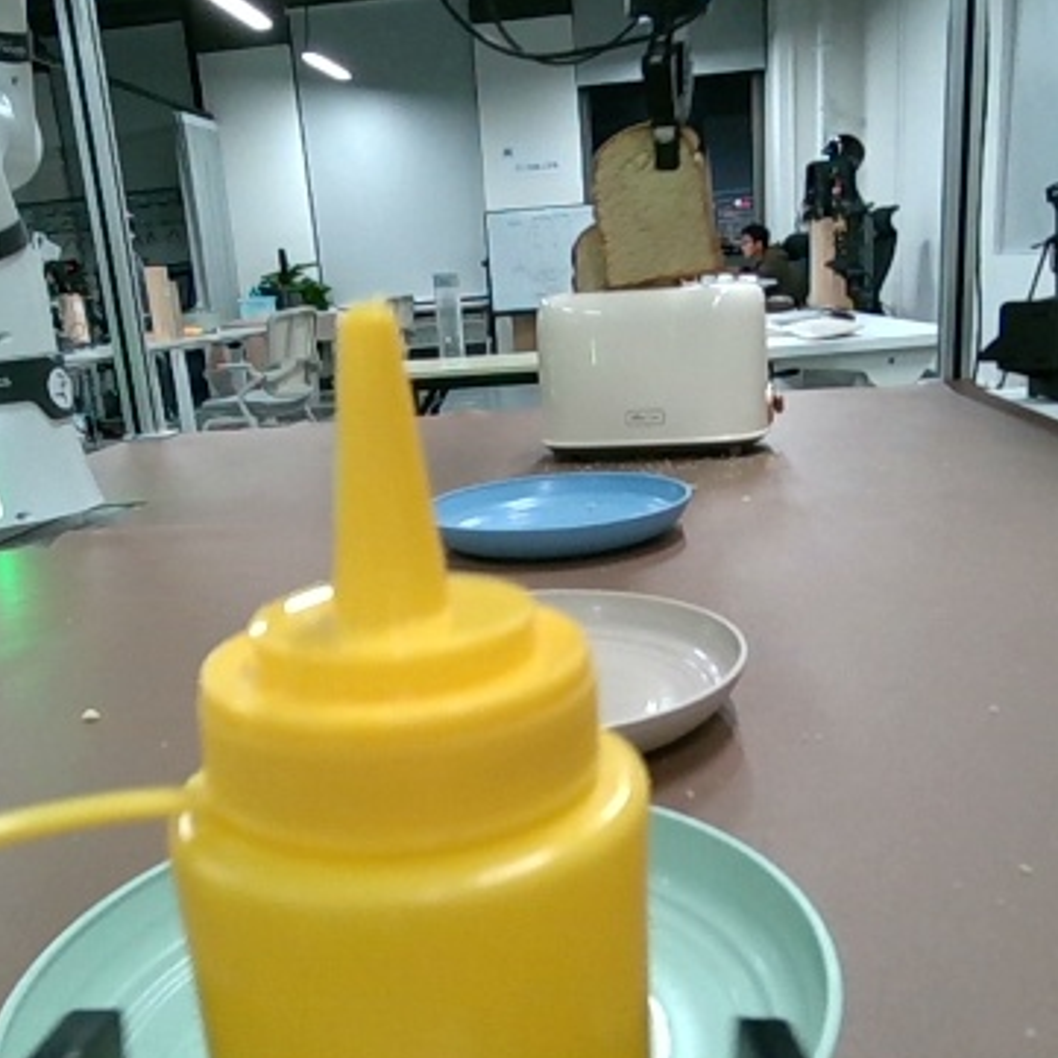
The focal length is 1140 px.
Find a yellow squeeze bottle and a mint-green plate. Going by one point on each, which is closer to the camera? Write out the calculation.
Yellow squeeze bottle: at (411, 827), depth ≈ 9.2 cm
Mint-green plate: at (737, 939), depth ≈ 29.8 cm
Compare the depths: 9.2 < 29.8
Answer: yellow squeeze bottle
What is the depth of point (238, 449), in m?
1.45
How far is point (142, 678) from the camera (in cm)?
58.9
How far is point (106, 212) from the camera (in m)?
1.69
